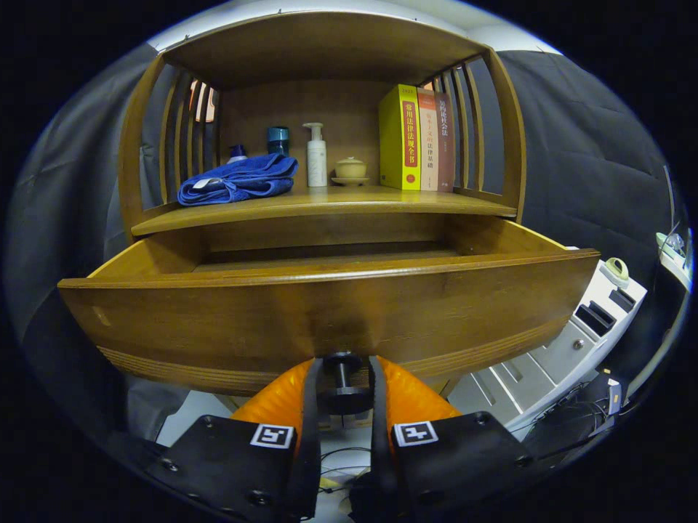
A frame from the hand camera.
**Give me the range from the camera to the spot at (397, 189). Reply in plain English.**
Around 44.7 centimeters.

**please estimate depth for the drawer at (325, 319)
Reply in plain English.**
12.8 centimeters from the camera.

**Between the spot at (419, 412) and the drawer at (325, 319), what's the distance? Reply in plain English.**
Best guess: 7.5 centimeters.

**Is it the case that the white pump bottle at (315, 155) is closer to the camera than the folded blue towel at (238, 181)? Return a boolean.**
false

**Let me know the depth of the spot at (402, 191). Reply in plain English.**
I'd estimate 41.4 centimeters.

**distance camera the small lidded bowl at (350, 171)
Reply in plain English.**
Approximately 51.0 centimeters.

